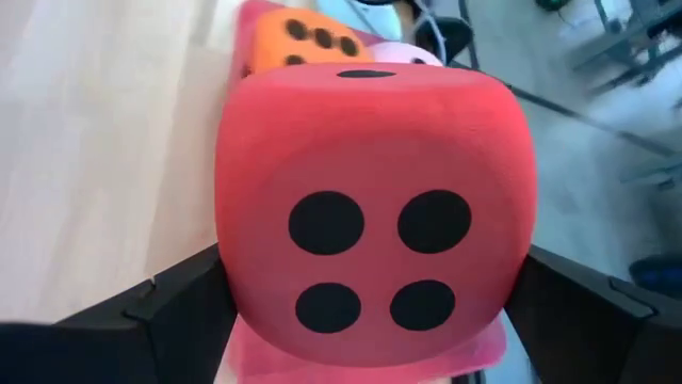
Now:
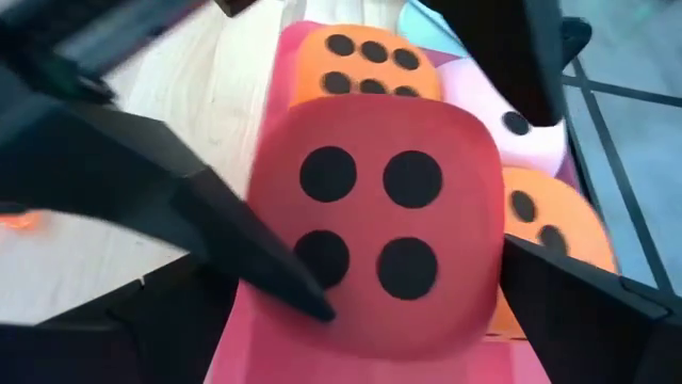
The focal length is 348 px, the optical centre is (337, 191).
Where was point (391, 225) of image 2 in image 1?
moved
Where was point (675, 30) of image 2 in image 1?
[546, 37]
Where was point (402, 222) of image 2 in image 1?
moved
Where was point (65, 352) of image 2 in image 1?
on the gripper
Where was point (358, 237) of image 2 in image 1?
moved
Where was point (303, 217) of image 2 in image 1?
moved
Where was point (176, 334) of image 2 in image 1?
on the gripper
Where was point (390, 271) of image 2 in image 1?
moved
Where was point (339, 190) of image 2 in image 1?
moved
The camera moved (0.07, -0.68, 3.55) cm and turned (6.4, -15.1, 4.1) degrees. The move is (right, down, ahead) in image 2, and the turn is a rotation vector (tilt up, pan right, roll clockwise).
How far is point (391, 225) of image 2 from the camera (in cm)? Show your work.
In image 1: it moved, so can't triangulate
Depth by eye ≈ 9.0 cm
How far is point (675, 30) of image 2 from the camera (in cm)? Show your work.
In image 1: (546, 37)
Lens distortion: small
Corrected for the turn = (546, 37) rotated by (-6.4, 15.1, -4.1) degrees = (668, 33)
Parallax in x = 668 − 675 = -7 px, too small to triangulate
Depth by eye ≈ 225.3 cm
